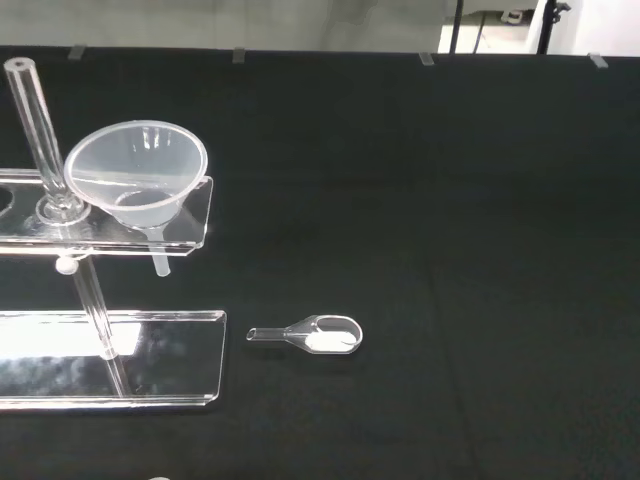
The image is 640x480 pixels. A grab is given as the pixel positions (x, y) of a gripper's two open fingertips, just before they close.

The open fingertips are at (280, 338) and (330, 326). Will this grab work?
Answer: No

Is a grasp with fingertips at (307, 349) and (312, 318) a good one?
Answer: Yes

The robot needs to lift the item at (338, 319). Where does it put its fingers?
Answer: [[278, 330], [368, 340]]

